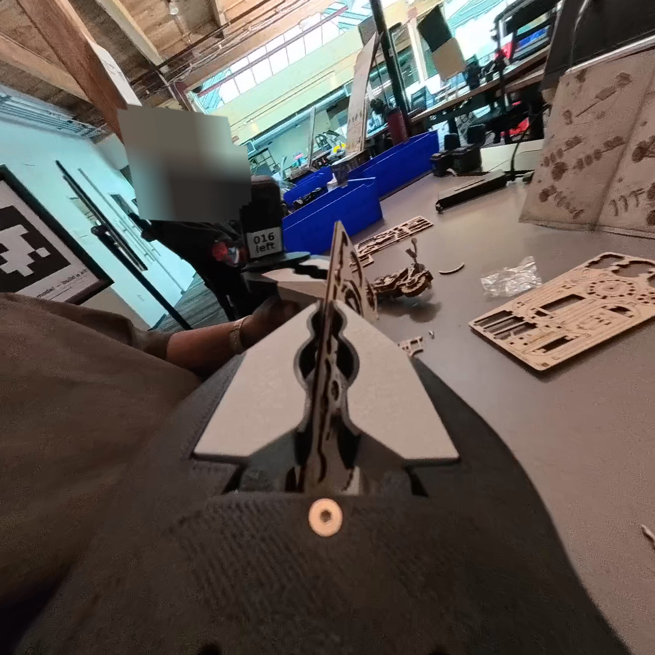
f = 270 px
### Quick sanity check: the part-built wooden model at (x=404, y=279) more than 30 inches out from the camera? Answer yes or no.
No.

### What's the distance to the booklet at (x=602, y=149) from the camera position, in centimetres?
30.9 centimetres.

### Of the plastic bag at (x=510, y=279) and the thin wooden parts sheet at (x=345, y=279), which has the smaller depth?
The thin wooden parts sheet.

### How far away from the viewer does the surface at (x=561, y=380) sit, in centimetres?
21.4 centimetres.

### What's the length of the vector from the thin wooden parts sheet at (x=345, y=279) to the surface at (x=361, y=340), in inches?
3.3 inches.

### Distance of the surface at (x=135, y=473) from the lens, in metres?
0.060 metres.

